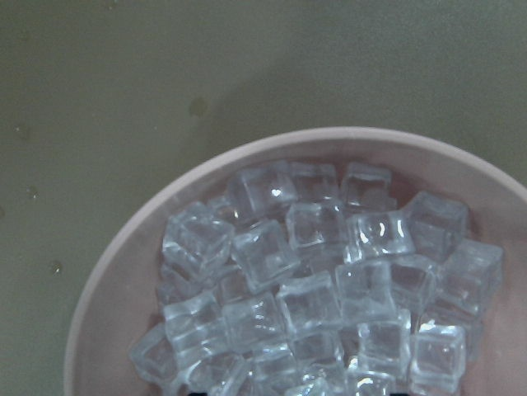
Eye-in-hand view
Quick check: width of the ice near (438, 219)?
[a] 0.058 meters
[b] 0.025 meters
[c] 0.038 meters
b
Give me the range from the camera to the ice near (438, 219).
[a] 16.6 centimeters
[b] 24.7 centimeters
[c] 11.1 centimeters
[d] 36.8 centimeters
a
